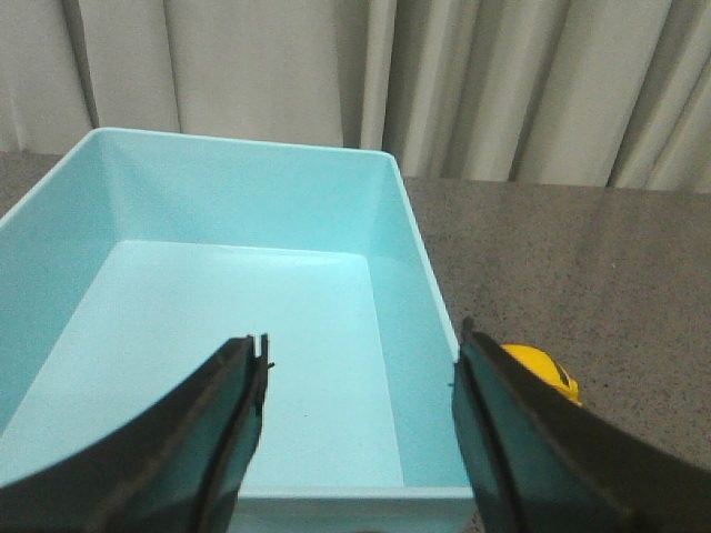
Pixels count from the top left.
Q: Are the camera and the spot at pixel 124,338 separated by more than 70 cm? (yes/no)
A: No
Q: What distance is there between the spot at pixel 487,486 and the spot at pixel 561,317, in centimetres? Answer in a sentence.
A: The 3D distance between the spot at pixel 487,486 and the spot at pixel 561,317 comes to 39.3 cm.
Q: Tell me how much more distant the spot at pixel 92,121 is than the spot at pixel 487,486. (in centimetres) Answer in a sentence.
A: The spot at pixel 92,121 sits deeper in the scene than the spot at pixel 487,486, by 51.9 cm.
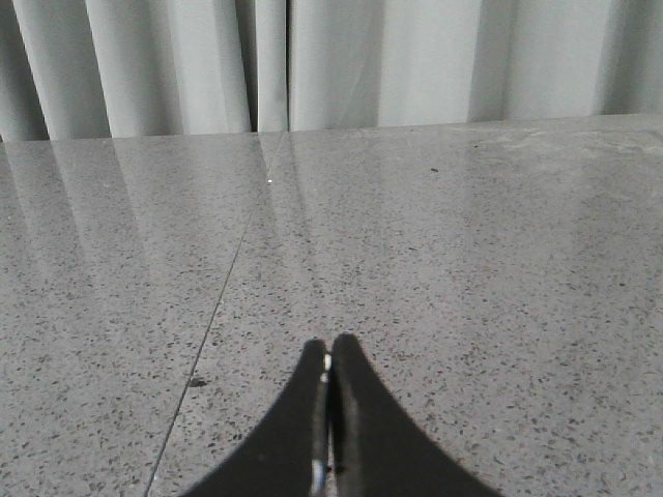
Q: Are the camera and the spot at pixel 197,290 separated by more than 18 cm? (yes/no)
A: Yes
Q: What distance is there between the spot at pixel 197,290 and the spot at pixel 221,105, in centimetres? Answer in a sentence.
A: The 3D distance between the spot at pixel 197,290 and the spot at pixel 221,105 comes to 40.6 cm.
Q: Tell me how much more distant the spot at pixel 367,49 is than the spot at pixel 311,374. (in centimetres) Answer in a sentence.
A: The spot at pixel 367,49 sits deeper in the scene than the spot at pixel 311,374, by 56.5 cm.
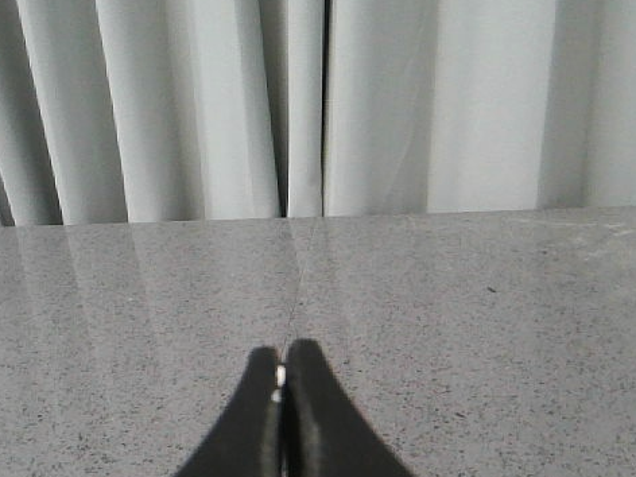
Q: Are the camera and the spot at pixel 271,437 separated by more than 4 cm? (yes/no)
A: Yes
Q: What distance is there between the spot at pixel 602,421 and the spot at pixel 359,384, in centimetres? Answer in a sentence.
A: The 3D distance between the spot at pixel 602,421 and the spot at pixel 359,384 comes to 15.1 cm.
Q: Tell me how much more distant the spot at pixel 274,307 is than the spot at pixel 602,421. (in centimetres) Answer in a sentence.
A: The spot at pixel 274,307 sits deeper in the scene than the spot at pixel 602,421, by 15.6 cm.
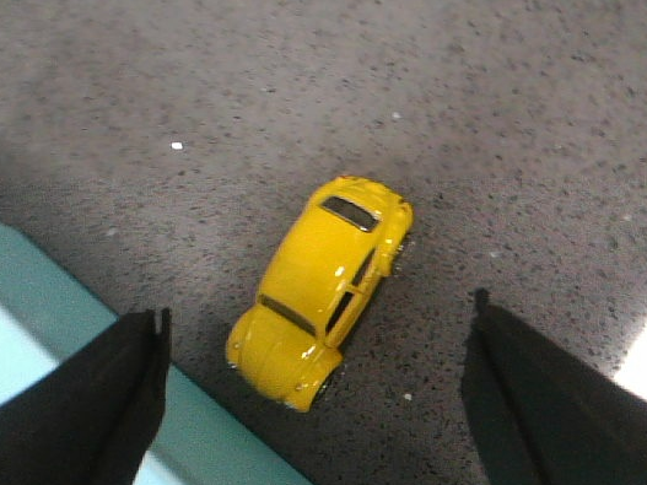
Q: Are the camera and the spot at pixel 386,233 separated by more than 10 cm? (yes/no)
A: Yes
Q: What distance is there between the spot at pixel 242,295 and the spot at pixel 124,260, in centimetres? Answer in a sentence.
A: The 3D distance between the spot at pixel 242,295 and the spot at pixel 124,260 comes to 7.0 cm.
